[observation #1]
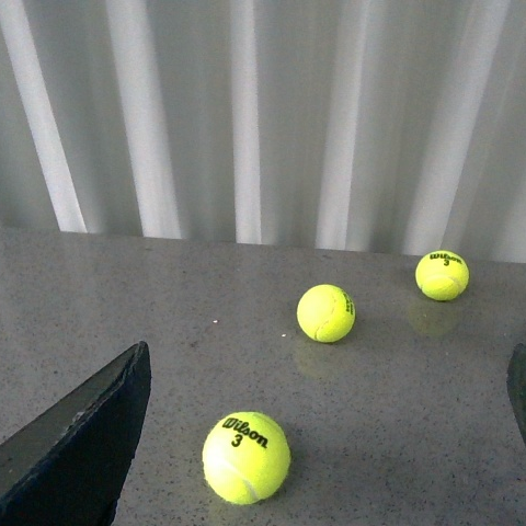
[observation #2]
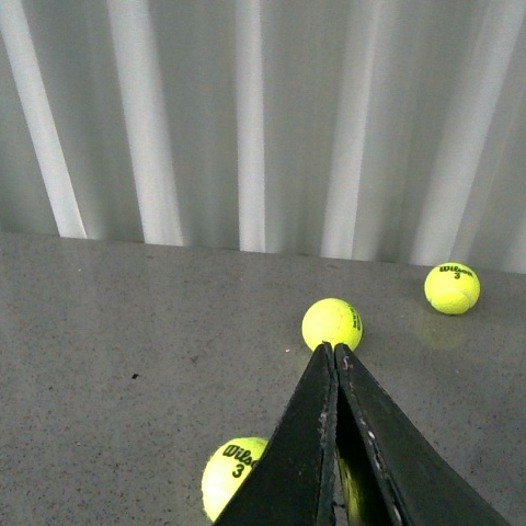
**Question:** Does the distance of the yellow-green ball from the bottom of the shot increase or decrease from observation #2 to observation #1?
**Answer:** decrease

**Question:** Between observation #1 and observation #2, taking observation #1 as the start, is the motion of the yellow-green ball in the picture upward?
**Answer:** yes

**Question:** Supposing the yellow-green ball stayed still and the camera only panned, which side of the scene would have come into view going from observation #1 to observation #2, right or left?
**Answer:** left

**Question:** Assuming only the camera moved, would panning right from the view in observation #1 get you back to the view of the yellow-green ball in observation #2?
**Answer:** no

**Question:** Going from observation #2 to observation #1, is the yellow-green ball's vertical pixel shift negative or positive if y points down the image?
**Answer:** positive

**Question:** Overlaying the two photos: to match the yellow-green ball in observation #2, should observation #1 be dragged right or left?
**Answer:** right

